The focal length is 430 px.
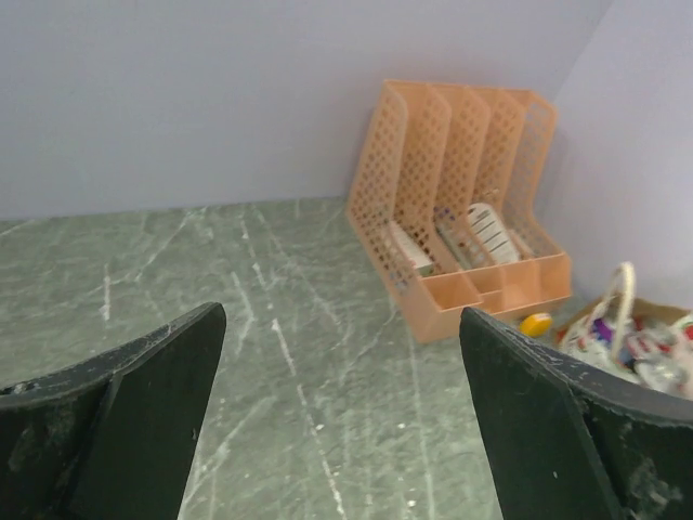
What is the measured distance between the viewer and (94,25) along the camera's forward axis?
0.520 meters

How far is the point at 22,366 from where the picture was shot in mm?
511

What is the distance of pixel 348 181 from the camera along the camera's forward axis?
0.867 metres

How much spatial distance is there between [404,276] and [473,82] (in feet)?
1.331

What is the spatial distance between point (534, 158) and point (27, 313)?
2.832 ft

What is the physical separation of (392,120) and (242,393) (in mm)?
454

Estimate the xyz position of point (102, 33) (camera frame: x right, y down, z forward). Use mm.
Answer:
(-306, -290, 528)

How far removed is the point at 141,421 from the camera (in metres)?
0.091

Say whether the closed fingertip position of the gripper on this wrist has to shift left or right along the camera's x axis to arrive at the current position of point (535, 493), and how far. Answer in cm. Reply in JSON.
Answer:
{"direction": "right", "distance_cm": 3.9}

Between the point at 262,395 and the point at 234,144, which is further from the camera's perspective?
the point at 234,144

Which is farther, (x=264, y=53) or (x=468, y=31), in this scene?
(x=468, y=31)

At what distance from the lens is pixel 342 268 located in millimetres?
745

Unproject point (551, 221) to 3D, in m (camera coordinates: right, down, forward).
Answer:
(0.454, -0.091, 0.928)

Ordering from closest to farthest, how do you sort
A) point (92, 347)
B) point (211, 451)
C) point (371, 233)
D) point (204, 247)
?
point (211, 451) → point (92, 347) → point (204, 247) → point (371, 233)

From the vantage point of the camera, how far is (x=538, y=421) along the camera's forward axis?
0.088 metres

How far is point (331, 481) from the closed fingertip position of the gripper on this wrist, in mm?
427

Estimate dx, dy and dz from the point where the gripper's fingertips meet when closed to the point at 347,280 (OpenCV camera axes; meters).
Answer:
(0.002, 0.011, 0.580)

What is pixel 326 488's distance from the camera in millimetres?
495

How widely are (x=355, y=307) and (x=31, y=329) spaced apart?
1.472ft

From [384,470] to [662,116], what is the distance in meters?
0.726

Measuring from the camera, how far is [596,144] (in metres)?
0.818

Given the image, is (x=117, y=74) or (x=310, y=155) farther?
(x=310, y=155)

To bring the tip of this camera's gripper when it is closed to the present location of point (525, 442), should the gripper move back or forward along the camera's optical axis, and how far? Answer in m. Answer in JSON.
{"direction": "back", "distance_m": 0.054}

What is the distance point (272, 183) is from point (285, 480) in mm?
512

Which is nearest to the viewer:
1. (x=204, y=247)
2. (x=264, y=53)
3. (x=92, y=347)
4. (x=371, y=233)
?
(x=92, y=347)

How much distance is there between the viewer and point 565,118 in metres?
0.868

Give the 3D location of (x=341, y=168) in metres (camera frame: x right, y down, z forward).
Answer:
(-0.007, -0.186, 0.836)
